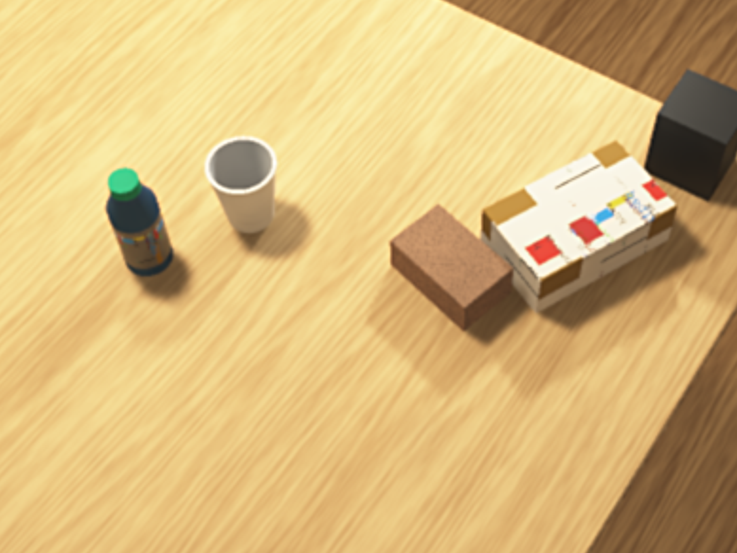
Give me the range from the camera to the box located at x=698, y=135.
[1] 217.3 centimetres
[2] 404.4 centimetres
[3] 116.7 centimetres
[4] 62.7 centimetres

3

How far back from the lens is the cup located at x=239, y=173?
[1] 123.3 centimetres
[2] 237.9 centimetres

1

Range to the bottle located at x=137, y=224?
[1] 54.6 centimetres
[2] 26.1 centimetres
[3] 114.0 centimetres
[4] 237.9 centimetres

3

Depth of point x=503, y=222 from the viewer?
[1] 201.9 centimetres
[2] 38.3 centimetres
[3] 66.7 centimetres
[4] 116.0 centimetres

4

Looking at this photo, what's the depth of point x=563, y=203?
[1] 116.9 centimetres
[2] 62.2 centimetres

1

